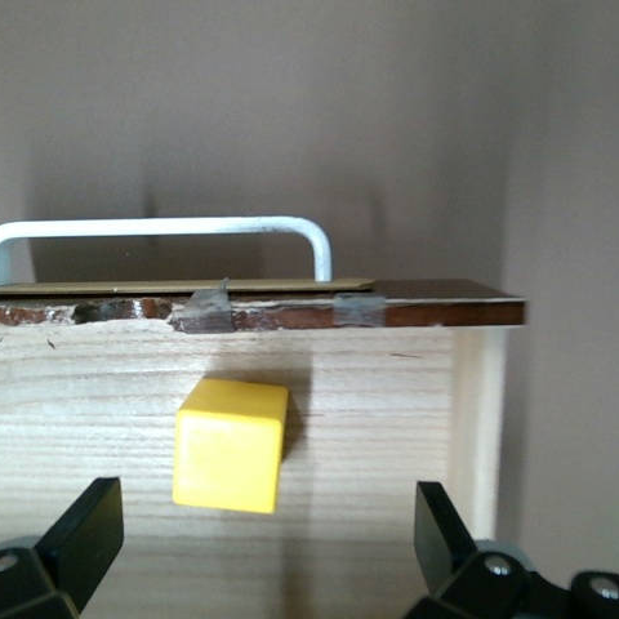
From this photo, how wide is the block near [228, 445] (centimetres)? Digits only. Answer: 5
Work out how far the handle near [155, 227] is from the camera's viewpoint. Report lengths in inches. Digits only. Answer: 9
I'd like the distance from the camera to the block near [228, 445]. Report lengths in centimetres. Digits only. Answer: 23
